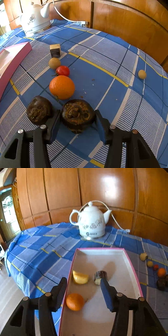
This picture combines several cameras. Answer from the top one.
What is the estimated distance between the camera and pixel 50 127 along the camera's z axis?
7.1cm

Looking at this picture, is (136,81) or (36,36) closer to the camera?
(136,81)

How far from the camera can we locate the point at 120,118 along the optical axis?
11.9 cm

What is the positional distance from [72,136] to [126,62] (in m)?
0.213

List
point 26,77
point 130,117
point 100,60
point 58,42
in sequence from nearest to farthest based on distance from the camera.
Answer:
point 130,117 → point 26,77 → point 100,60 → point 58,42

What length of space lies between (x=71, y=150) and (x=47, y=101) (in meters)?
0.086

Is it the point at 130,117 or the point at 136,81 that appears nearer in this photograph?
the point at 130,117

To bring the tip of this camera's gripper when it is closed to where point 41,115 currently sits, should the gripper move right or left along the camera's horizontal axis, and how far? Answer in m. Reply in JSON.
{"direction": "left", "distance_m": 0.051}

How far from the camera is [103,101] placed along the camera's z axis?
0.135 meters

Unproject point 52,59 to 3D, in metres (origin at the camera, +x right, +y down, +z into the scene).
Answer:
(-0.065, -0.053, 0.150)

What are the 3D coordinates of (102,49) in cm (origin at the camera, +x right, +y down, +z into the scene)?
(5.6, -9.8, 21.0)

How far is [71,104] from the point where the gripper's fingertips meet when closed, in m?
0.028

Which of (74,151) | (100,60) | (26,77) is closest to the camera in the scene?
(74,151)

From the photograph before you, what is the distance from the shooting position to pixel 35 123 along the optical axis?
90 mm

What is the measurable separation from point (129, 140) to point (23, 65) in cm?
25.9

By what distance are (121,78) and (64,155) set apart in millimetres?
181

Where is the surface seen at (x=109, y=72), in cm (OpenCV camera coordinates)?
(5.7, -2.5, 16.8)

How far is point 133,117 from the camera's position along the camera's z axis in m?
0.119

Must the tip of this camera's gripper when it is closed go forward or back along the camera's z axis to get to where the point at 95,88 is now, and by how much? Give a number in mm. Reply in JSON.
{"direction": "forward", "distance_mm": 21}

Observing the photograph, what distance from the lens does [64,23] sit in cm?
34.3

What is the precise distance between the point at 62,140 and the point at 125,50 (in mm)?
290

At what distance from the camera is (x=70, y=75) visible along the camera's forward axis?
15.9cm

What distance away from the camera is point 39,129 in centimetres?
6.3

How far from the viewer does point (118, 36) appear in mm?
287

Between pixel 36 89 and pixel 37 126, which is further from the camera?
pixel 36 89

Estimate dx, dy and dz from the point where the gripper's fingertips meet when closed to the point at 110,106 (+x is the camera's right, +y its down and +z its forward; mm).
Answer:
(55, -9, 5)

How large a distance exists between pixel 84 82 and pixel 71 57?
76mm
